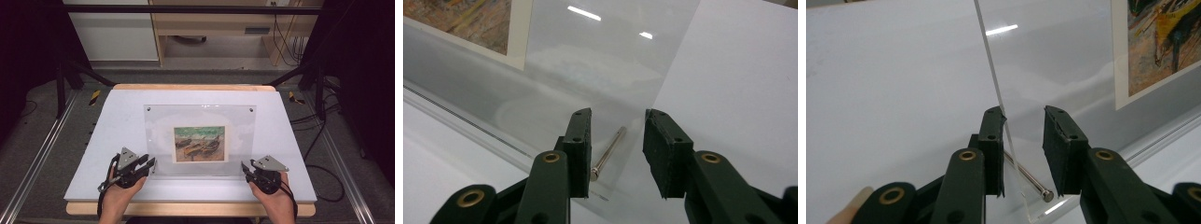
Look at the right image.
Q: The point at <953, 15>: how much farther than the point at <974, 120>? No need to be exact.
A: 5 inches more distance.
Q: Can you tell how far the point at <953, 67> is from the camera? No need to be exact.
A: 10 inches from the camera.
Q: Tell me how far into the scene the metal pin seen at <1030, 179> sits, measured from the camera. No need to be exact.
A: The depth is 6 inches.
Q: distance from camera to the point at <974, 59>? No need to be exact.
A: Somewhere near 10 inches.
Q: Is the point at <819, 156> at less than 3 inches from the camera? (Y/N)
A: N
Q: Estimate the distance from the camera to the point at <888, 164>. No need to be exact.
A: I'd say 7 inches.
